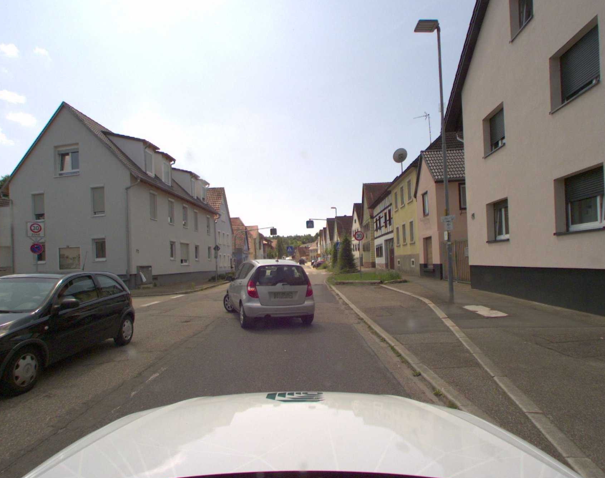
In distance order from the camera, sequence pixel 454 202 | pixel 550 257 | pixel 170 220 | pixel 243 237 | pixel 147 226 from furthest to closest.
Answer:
1. pixel 243 237
2. pixel 170 220
3. pixel 147 226
4. pixel 454 202
5. pixel 550 257

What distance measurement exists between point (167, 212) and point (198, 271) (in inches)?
290

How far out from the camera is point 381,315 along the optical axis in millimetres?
9261

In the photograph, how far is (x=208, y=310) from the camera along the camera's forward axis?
10856mm

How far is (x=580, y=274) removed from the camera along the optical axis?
762 centimetres

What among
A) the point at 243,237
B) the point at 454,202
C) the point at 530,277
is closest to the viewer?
the point at 530,277

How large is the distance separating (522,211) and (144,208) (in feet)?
64.5

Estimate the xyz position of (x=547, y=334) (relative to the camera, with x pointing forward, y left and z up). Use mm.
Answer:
(5829, -4038, -1580)

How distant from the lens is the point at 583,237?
24.5ft

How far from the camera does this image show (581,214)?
329 inches

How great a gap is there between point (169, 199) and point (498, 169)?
2090cm

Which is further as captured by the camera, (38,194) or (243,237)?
(243,237)

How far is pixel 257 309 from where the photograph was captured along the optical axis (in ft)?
24.9

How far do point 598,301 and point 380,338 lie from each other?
4.44 m

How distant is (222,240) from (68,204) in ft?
62.5

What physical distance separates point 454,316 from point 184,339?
605 cm

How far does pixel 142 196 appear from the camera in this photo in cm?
2130

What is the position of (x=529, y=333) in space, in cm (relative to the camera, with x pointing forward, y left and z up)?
(597, -384, -160)

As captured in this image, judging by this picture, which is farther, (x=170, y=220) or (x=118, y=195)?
(x=170, y=220)

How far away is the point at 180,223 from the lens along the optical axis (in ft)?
87.5

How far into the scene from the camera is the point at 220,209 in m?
39.3

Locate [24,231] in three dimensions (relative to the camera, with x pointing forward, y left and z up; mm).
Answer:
(21070, 17379, 434)

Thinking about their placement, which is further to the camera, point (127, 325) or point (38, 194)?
point (38, 194)
